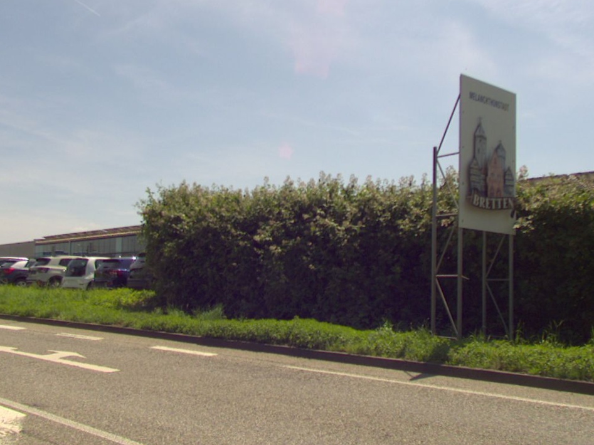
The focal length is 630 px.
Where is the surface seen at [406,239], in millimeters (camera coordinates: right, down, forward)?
(1995, 298, 11647)

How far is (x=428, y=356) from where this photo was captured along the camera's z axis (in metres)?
8.40

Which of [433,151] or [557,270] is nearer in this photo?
[433,151]

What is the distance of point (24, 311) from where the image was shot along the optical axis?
17.1 meters

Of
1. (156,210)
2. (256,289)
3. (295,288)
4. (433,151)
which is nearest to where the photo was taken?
(433,151)

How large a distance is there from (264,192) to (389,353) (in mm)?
6595

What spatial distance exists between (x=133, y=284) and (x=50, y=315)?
245 centimetres

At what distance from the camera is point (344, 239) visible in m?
12.3

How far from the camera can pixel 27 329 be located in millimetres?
14432

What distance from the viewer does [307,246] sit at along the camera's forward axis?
508 inches

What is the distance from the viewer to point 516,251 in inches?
448

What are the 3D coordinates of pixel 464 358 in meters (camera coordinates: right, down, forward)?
(2.13, 1.70, 8.14)

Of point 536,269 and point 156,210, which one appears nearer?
point 536,269

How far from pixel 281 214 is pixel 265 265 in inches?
47.9

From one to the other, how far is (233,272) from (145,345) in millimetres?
3428

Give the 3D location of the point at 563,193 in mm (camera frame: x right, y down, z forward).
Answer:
(4374, -446, 10734)

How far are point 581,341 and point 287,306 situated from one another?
17.5 ft

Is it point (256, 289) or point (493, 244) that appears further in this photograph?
point (256, 289)

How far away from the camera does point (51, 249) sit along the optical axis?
55.8 m

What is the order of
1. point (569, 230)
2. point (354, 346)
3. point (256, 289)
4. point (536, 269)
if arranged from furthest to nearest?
point (256, 289)
point (536, 269)
point (569, 230)
point (354, 346)

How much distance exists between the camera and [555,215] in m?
10.8

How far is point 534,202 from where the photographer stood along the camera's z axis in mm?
10386

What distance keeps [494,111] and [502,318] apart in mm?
3794
